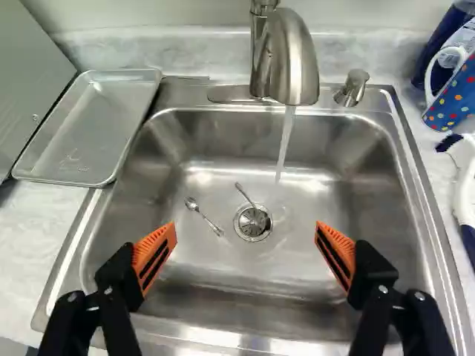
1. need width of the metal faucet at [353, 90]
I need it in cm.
4.4 cm
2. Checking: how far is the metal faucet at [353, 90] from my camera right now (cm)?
36.3 cm
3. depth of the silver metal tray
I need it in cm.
38.7 cm
